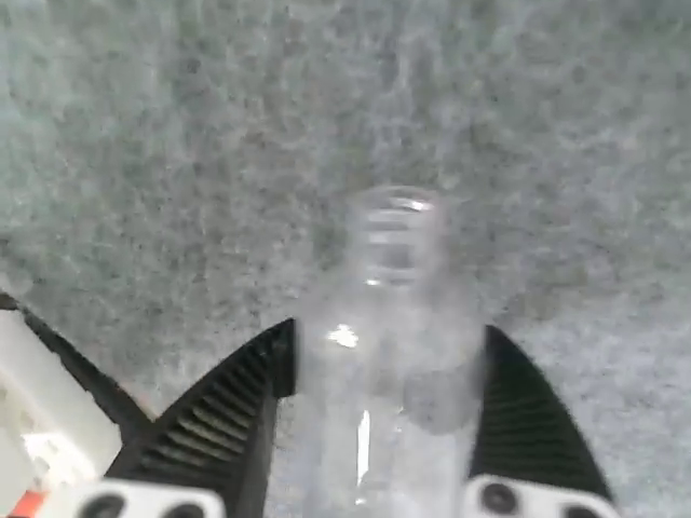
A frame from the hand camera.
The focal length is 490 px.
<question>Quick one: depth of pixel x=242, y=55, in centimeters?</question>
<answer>10.8cm</answer>
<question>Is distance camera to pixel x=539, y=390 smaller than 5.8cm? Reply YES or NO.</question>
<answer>NO</answer>
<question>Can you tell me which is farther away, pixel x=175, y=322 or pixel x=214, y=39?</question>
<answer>pixel x=175, y=322</answer>
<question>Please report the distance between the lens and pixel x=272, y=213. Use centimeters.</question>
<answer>12.2cm</answer>
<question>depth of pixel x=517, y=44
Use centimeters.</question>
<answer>10.2cm</answer>
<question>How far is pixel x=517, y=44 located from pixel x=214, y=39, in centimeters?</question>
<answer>6.5cm</answer>
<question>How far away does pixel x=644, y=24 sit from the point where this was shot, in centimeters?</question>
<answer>9.9cm</answer>
